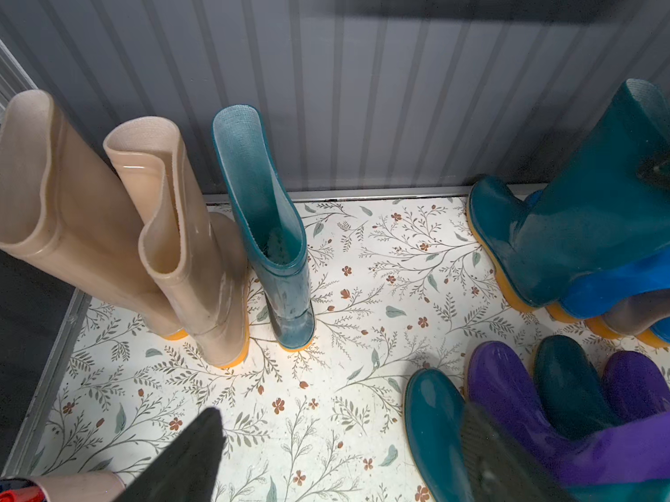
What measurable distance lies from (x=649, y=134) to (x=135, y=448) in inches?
24.96

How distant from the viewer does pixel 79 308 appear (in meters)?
0.450

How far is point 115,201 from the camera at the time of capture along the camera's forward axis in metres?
0.306

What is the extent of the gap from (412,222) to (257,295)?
30.1 cm

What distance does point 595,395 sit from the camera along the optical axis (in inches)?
13.68

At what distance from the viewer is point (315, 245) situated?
52.0cm

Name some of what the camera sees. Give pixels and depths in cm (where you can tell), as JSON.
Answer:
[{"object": "lone teal boot", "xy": [277, 242]}, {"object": "back wall", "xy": [375, 99], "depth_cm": 46.9}]

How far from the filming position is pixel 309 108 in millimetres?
473

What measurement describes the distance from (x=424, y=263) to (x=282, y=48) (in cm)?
36.9

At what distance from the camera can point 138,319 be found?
17.54 inches

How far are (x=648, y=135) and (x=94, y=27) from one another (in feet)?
2.024

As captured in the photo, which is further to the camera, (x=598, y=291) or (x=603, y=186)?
(x=598, y=291)

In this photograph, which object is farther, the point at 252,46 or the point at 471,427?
the point at 252,46

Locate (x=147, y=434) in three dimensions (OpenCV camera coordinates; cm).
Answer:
(-23.1, 21.1, 37.2)

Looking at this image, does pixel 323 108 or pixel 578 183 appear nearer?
pixel 578 183

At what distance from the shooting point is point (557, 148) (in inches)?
22.62

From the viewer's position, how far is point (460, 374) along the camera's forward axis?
41.7 centimetres

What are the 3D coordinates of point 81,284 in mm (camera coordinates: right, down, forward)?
(-211, 26, 252)
